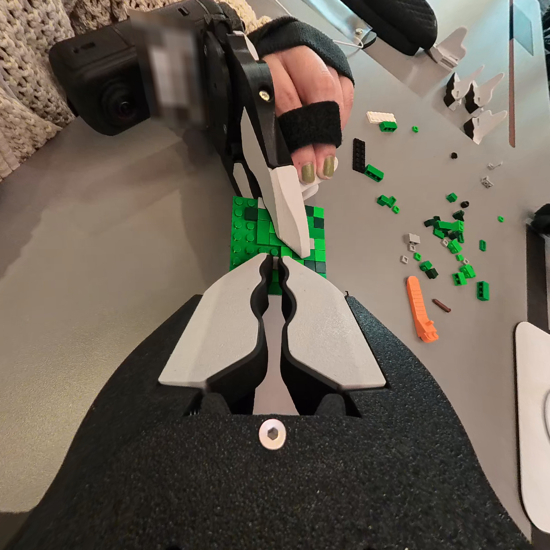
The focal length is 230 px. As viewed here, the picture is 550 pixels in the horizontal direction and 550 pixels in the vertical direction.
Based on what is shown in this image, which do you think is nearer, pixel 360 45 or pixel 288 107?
pixel 288 107

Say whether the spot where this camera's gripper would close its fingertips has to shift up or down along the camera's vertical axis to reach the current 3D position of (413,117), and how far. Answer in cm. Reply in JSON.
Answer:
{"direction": "up", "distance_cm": 23.4}

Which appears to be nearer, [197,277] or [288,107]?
[288,107]

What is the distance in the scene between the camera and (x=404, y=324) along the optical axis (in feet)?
0.825

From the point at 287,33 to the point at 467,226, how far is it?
34.2 cm

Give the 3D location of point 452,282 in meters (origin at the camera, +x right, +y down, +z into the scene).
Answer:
(0.226, 0.010, 0.294)

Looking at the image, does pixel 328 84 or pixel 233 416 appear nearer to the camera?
pixel 233 416

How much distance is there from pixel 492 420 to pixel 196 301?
1.169 feet

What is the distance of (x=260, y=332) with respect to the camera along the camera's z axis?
0.078 m

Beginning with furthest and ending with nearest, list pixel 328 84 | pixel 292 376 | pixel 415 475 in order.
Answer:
pixel 328 84 > pixel 292 376 > pixel 415 475

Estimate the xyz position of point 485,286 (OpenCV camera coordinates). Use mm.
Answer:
(274, 15, 301)

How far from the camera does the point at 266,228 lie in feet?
0.490

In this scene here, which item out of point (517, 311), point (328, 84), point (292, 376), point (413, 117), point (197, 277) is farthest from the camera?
point (413, 117)

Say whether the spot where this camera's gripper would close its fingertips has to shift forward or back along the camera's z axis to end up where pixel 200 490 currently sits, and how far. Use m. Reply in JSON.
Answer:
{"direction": "back", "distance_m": 0.101}

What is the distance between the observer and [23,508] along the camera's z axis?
0.129 m

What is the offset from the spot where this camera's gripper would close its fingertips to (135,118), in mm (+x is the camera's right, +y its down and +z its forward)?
(-96, -97, 15)

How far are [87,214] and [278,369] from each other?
0.194 m

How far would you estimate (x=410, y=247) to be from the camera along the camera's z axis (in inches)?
11.04

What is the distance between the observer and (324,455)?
4.6 cm

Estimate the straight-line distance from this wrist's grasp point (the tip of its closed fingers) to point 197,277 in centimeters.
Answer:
8.2

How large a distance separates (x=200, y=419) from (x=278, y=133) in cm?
13.7

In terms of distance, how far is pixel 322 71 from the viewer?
0.133 metres

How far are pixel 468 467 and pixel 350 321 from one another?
0.044 meters

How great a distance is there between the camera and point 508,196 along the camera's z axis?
0.394m

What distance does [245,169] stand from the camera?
0.164 m

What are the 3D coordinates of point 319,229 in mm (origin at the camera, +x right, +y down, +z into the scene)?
(31, -32, 160)

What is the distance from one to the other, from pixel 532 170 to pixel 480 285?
44.6cm
